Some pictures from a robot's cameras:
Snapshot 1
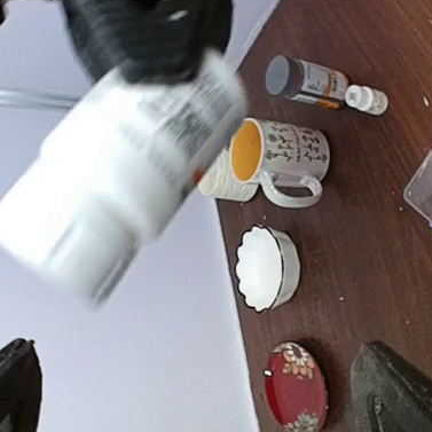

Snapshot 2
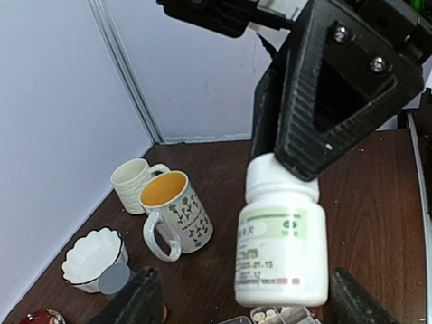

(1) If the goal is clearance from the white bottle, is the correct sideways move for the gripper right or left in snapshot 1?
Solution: right
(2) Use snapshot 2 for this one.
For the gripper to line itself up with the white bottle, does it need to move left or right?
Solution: right
